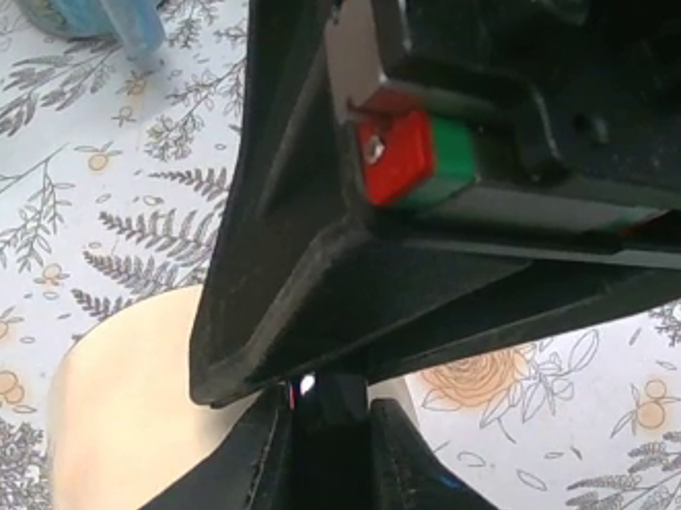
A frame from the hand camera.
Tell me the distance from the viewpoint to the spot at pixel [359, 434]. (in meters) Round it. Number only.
0.12
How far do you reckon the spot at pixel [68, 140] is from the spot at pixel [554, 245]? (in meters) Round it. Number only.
0.34
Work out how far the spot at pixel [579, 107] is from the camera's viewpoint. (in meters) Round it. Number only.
0.06
